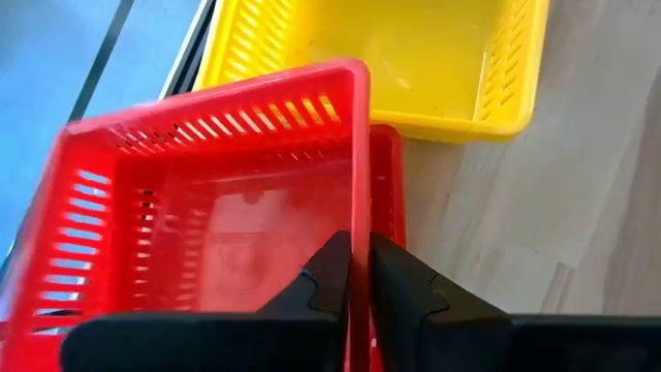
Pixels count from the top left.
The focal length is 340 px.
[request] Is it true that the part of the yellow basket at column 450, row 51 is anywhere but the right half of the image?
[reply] no
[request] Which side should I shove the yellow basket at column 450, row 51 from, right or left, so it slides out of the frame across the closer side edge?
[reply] left
